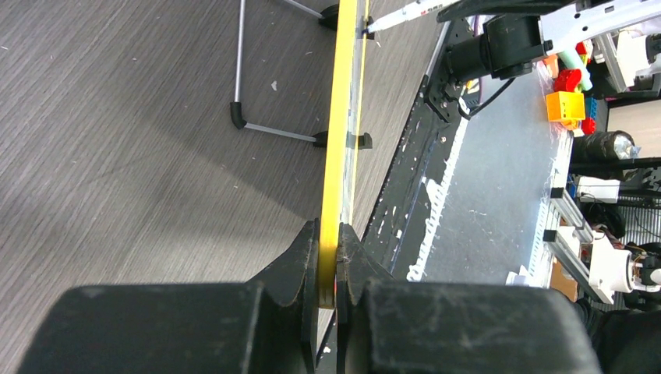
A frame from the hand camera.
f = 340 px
Taking point (223, 215) as the reference, point (434, 220) is farther away by twenty centimetres.
Measured in 3D, the distance from point (364, 201) to point (303, 127) is twelve centimetres.
Point (291, 275) sits nine centimetres from the camera.
